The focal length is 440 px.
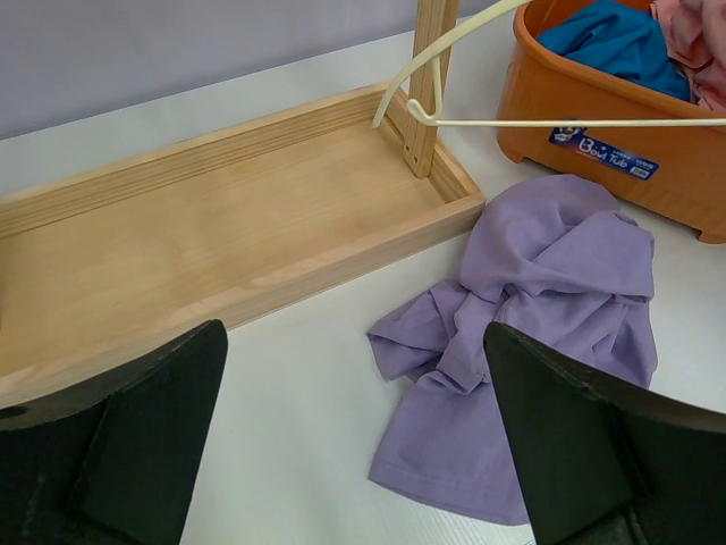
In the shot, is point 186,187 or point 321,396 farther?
point 186,187

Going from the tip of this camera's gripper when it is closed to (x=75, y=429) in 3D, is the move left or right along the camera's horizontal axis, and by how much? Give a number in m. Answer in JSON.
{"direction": "left", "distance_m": 0.044}

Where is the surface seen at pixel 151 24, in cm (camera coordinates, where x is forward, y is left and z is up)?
(57.6, 28.1, 33.2)

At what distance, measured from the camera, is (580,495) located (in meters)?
0.09

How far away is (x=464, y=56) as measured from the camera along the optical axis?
0.71 m

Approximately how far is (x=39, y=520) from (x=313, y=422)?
1.239 feet

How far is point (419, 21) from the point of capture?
1.429 ft

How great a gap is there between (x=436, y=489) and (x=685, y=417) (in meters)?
0.37

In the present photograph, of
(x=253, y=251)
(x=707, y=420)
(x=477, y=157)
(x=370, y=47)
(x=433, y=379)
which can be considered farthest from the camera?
(x=370, y=47)

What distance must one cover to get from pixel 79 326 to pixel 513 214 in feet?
1.55

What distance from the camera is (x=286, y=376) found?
1.475 ft

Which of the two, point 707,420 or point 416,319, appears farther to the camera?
point 416,319

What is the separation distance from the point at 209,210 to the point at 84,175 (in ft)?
0.47

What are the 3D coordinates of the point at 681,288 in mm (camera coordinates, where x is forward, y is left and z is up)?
(508, -368, -14)

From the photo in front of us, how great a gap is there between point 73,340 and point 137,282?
0.283 feet

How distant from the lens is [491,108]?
65.3 cm

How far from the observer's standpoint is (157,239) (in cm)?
52.2

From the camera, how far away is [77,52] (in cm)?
56.5

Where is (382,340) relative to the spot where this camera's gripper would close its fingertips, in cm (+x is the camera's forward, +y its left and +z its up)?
(30.9, -2.1, -4.6)

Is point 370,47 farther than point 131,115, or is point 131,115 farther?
point 370,47

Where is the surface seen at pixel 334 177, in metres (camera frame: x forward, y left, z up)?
(0.576, 0.040, 0.129)

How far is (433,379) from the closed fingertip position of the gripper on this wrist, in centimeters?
27.8

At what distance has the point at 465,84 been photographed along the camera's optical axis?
0.68 metres

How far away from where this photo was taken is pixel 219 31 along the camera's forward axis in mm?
620

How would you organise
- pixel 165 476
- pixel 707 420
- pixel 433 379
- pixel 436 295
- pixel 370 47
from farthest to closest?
pixel 370 47 > pixel 436 295 > pixel 433 379 > pixel 165 476 > pixel 707 420

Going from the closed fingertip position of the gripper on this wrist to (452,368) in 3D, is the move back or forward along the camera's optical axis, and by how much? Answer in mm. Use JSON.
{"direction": "forward", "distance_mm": 244}

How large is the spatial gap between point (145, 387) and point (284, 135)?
53.7 centimetres
